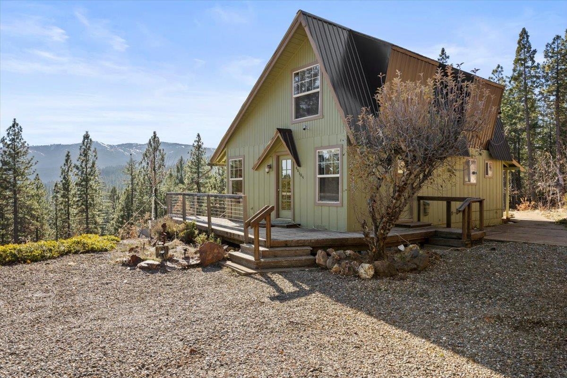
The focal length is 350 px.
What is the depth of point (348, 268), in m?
6.473
